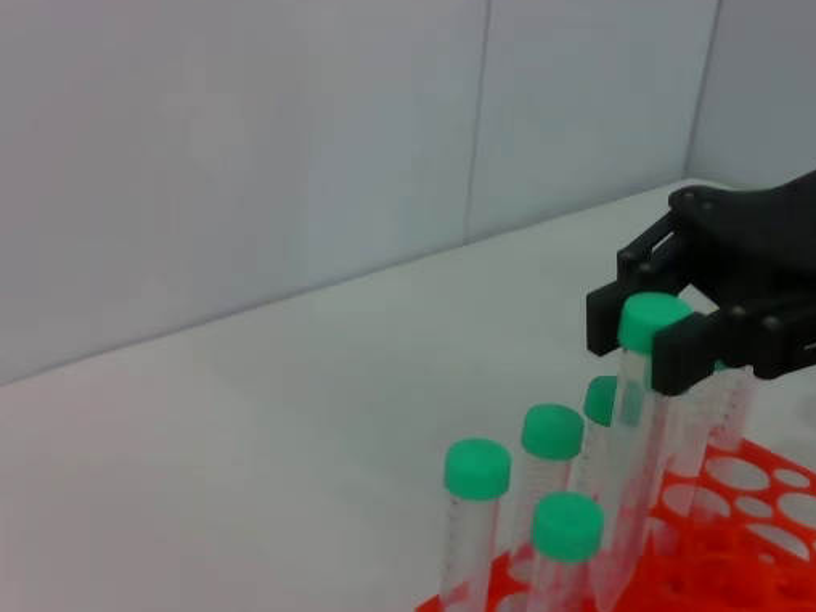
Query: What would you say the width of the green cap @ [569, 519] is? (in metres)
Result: Somewhere near 0.02 m.
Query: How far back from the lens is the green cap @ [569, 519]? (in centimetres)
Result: The depth is 29 cm.
